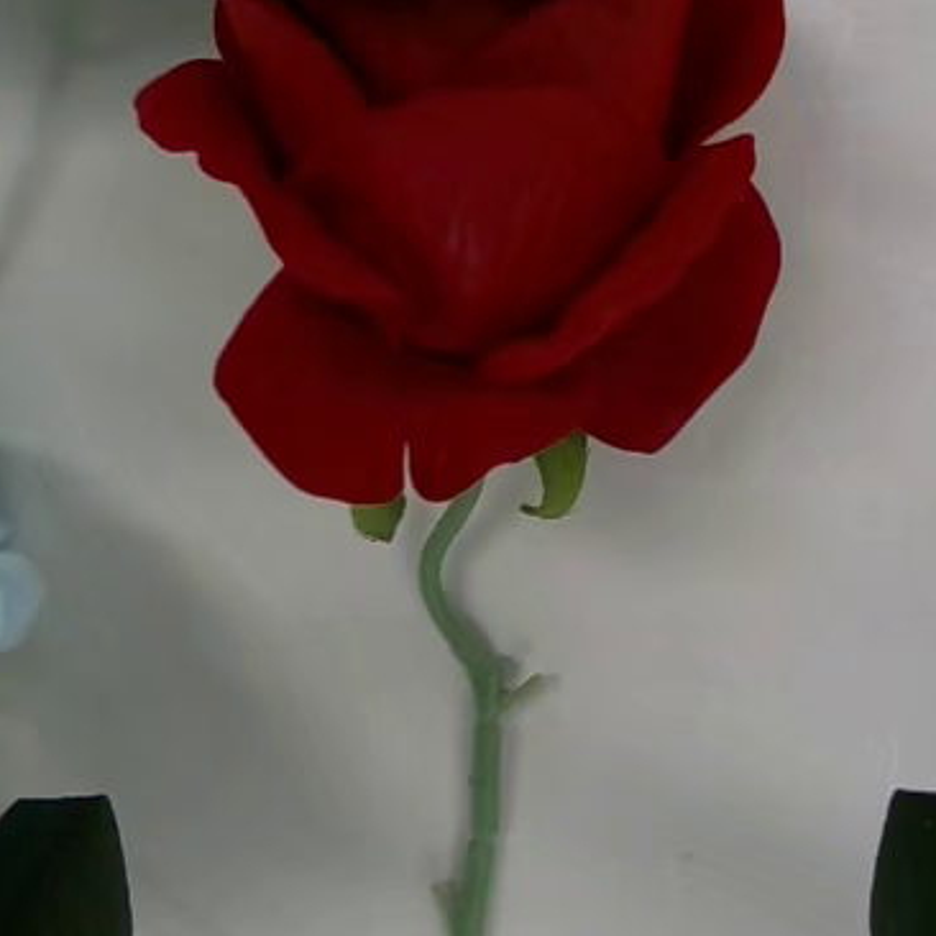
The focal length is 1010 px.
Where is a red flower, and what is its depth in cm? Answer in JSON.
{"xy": [469, 203], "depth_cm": 11.5}
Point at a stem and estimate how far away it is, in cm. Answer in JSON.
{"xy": [489, 678], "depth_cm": 19.7}
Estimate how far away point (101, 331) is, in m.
0.200
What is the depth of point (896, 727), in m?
0.180
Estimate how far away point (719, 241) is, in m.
0.126
